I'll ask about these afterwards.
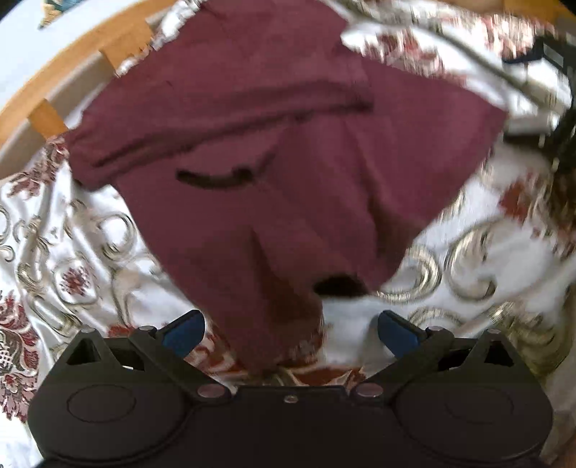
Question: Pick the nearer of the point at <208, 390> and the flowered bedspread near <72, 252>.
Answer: The point at <208, 390> is the nearer one.

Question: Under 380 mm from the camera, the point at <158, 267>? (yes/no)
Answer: yes

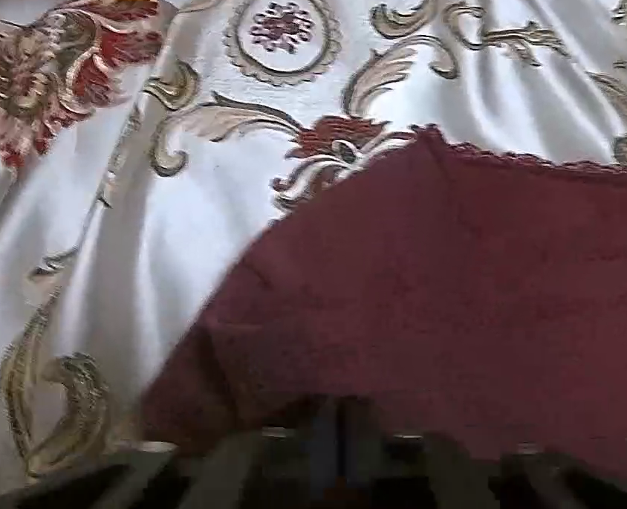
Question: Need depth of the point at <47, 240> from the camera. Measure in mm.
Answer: Maybe 198 mm.

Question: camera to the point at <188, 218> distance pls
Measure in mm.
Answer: The point at <188, 218> sits about 218 mm away.

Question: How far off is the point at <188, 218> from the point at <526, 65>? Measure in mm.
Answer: Close to 180 mm.

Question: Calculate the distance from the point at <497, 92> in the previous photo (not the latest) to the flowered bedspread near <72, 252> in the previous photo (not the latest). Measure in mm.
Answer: Around 500 mm, point to point.

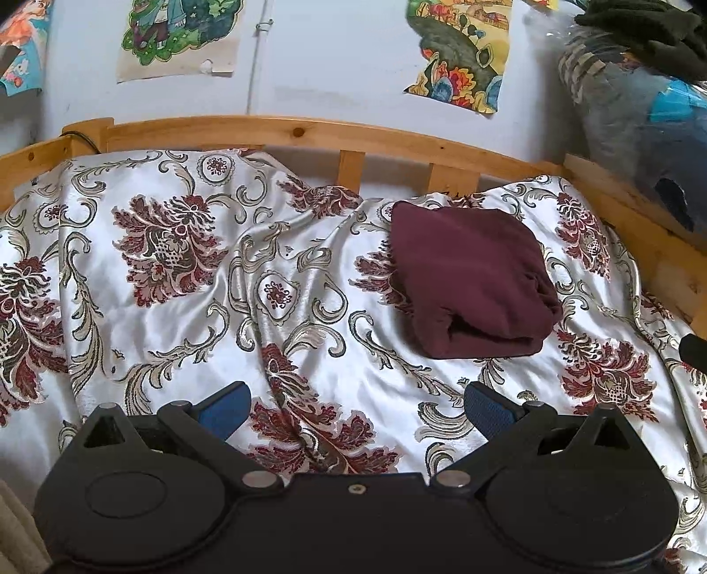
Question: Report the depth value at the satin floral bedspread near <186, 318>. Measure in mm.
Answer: Close to 300 mm.

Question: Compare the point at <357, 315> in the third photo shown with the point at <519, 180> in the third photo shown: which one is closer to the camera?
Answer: The point at <357, 315> in the third photo shown is nearer the lens.

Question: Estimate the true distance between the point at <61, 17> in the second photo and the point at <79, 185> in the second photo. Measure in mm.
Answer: Estimated: 109 mm.

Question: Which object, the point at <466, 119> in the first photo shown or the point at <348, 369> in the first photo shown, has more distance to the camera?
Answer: The point at <466, 119> in the first photo shown is further.

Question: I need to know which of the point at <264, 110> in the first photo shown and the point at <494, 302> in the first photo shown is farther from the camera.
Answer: It's the point at <264, 110> in the first photo shown.

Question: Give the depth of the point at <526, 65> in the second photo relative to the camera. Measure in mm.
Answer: Roughly 254 mm.

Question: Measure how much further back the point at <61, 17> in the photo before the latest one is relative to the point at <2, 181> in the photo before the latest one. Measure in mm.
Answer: Estimated 46 mm.

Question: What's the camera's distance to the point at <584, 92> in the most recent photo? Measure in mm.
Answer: About 477 mm from the camera.

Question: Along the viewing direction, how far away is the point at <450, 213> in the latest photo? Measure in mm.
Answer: 488 mm from the camera.

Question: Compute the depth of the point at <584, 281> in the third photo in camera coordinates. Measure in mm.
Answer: Approximately 455 mm.

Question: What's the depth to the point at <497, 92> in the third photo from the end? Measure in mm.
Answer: Maybe 210 mm.

